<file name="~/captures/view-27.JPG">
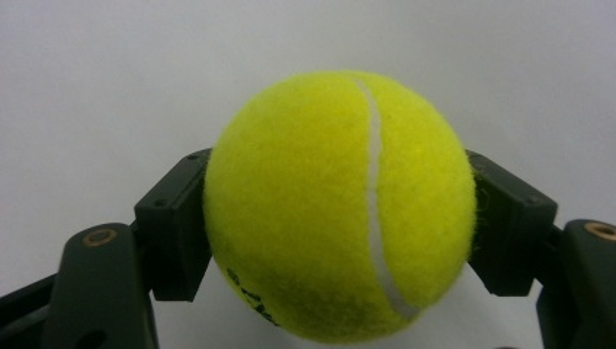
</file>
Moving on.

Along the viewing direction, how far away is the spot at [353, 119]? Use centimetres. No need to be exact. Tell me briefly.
About 7 cm from the camera.

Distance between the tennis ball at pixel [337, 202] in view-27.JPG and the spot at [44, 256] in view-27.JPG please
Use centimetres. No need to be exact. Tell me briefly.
Somewhere around 15 cm.

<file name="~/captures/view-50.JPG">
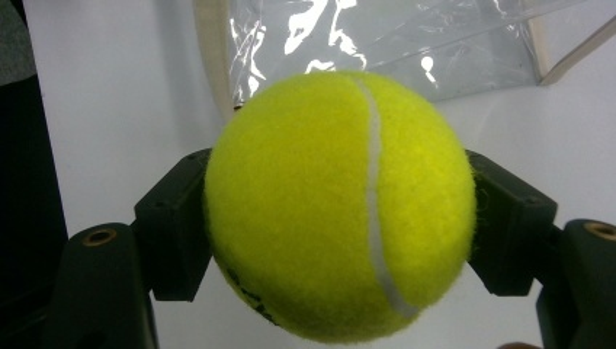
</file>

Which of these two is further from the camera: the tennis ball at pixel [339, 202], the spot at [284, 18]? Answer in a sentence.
I'd go with the spot at [284, 18].

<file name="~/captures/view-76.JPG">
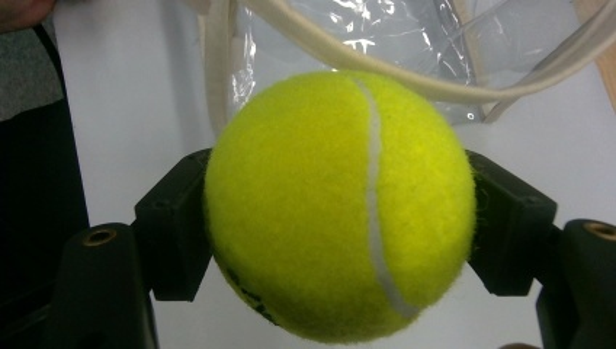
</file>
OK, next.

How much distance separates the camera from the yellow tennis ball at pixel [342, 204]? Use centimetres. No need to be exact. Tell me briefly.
6 cm from the camera.

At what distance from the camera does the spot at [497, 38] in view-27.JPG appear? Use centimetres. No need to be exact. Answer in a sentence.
The depth is 13 cm.

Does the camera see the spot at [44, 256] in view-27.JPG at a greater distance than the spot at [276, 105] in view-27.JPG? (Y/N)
Y

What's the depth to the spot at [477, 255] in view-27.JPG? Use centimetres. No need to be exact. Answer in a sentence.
I'd say 9 cm.

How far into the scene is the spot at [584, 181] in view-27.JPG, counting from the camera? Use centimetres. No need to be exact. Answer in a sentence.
I'd estimate 13 cm.

